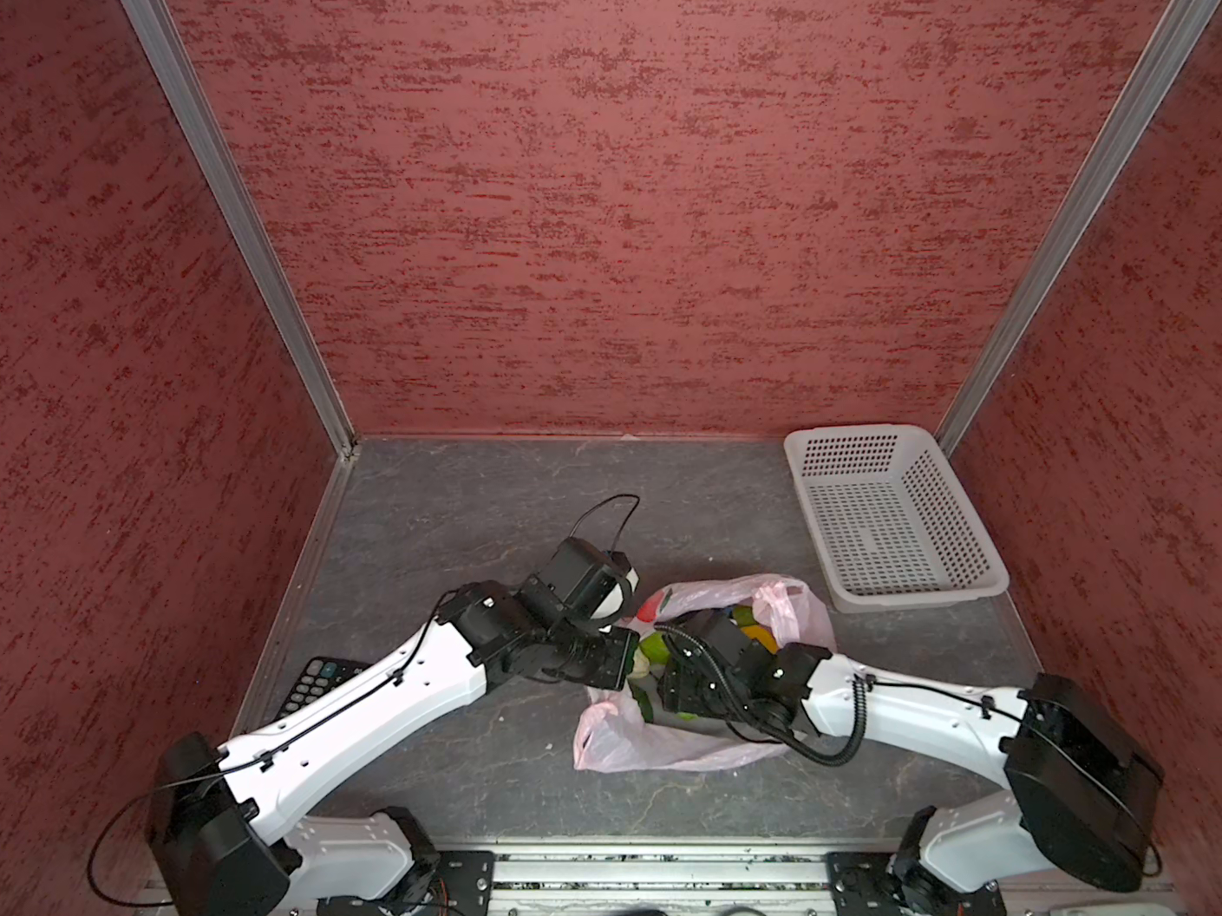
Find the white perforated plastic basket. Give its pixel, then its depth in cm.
(888, 515), 112.2 cm
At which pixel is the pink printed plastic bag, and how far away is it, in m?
(614, 733), 0.671 m
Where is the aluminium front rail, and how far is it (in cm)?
(410, 887), 64.3 cm
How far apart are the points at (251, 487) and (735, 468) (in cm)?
82.6
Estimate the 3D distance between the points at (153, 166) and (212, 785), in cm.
74.2
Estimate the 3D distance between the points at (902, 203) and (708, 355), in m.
0.37
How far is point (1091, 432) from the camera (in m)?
0.90
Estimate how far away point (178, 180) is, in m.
0.81
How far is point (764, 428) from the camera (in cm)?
125.7
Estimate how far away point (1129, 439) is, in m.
0.83
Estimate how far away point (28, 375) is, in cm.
59.6
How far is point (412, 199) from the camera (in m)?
0.91
